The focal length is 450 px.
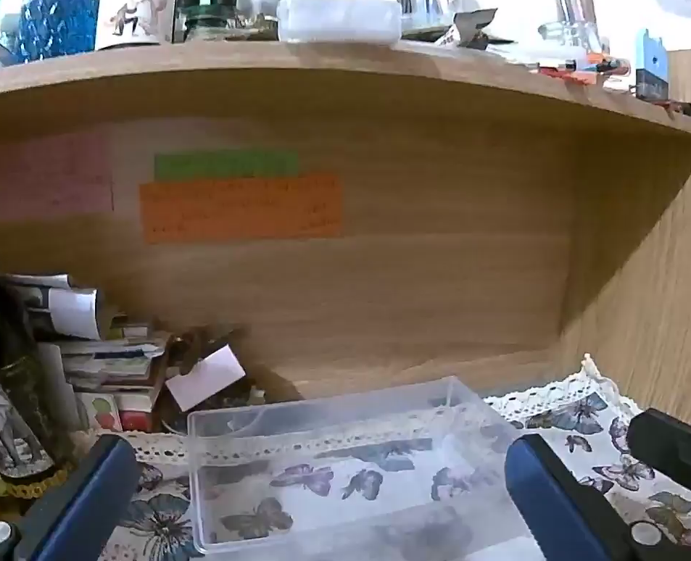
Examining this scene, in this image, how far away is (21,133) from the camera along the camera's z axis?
343 mm

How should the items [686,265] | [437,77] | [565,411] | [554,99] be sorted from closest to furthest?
[437,77]
[554,99]
[686,265]
[565,411]

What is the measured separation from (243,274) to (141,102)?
0.697 feet

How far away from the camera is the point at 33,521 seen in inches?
2.37

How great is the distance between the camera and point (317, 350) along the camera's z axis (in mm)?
498

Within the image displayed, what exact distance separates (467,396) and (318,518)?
0.177 metres

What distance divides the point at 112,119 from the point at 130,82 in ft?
0.611

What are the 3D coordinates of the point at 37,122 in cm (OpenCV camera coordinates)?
(-27.3, -14.9, 31.3)

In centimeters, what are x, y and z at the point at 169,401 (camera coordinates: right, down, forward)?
(-16.8, 11.5, 39.2)

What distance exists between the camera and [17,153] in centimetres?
35.3

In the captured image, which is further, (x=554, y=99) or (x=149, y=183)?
(x=149, y=183)

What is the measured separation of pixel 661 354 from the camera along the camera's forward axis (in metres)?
0.394

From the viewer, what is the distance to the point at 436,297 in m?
0.520

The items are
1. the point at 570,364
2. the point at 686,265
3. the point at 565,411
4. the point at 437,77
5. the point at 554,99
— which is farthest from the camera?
the point at 570,364

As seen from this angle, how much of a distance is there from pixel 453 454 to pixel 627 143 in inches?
15.76

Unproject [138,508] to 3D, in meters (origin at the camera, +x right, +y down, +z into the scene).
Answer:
(-0.172, 0.188, 0.306)

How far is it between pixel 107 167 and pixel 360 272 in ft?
0.953

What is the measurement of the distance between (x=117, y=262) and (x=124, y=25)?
26.7cm

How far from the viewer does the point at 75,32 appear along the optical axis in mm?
208

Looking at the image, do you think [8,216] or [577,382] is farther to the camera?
[577,382]

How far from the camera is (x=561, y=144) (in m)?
0.506

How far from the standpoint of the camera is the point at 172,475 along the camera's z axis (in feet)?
1.154
